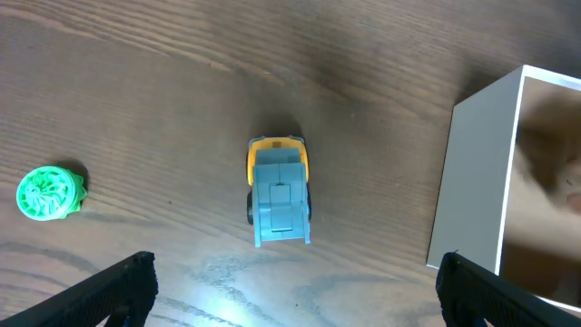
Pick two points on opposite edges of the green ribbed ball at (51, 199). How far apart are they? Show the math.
Actual size ~ 5.2 cm
Edge pixels: (51, 165), (51, 219)
Size in pixels = 219 - 165 = 54 px
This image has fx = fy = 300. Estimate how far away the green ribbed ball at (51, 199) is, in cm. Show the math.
Depth = focal length * actual size / size in pixels = 300 * 5.2 / 54 = 28.9 cm
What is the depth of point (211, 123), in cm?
32.5
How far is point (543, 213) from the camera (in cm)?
32.9
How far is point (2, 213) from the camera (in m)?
0.296
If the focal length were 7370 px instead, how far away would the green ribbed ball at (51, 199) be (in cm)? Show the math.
Depth = focal length * actual size / size in pixels = 7370 * 5.2 / 54 = 709.7 cm
